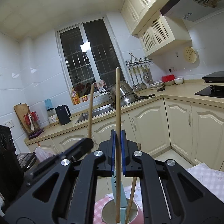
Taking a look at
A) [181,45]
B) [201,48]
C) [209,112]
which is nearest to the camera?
[209,112]

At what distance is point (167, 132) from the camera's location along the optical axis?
116.3 cm

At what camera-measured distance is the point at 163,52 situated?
1285 mm

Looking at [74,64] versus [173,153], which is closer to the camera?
[173,153]

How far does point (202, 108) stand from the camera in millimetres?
549

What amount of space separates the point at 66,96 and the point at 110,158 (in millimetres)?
1558

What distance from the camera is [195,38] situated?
0.697m

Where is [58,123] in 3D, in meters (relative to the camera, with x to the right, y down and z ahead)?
(-0.753, 0.175, 1.354)

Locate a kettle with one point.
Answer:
(63, 114)

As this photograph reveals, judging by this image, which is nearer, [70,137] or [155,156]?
[70,137]

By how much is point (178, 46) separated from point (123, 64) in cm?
89.1

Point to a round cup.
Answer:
(105, 207)

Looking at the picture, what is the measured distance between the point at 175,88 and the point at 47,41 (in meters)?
2.031

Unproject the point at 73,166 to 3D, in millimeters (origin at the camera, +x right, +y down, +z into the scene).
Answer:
(-30, 42, 70)

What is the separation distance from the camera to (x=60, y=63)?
4.429ft

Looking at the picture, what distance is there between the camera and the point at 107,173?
0.220 feet

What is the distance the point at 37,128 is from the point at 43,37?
1463 mm

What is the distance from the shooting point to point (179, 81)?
1244 millimetres

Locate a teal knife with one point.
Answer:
(113, 183)

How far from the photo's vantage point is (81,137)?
1.026 metres
